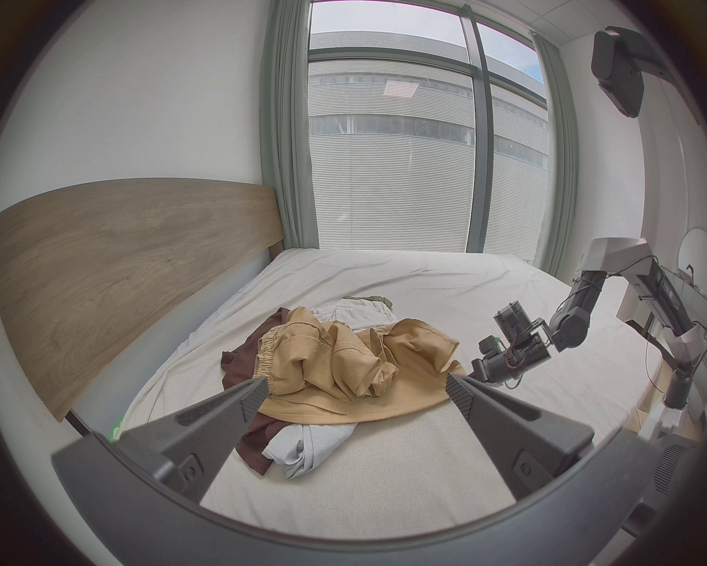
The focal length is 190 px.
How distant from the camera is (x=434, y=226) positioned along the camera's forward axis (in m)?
1.48

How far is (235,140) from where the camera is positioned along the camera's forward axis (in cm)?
79.0

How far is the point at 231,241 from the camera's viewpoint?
29.88 inches

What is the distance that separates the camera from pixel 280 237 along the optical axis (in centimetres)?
132.8

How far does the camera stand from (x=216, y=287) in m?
0.67

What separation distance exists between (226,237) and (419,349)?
84.2cm

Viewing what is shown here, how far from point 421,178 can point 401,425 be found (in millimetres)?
1576

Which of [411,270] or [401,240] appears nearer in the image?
[411,270]

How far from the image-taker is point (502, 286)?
0.81 metres

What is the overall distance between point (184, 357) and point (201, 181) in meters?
0.62

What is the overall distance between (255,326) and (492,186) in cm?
185.8

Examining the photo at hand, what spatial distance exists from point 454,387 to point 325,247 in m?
1.53

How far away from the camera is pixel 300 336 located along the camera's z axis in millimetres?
282

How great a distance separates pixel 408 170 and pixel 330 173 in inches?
24.16

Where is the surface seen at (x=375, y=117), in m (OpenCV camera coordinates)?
(0.171, -1.264, 1.166)

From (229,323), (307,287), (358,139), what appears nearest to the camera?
(229,323)

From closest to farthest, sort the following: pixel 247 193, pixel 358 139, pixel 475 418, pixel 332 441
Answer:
pixel 475 418, pixel 332 441, pixel 247 193, pixel 358 139

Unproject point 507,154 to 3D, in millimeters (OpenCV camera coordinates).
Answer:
(1291, -1080, 1125)

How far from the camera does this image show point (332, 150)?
4.172 feet

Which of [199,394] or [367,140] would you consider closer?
[199,394]

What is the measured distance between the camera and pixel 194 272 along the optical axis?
0.53 m

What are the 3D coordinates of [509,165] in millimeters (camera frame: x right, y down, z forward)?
(1322, -998, 1157)

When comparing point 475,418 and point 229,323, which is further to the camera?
point 229,323
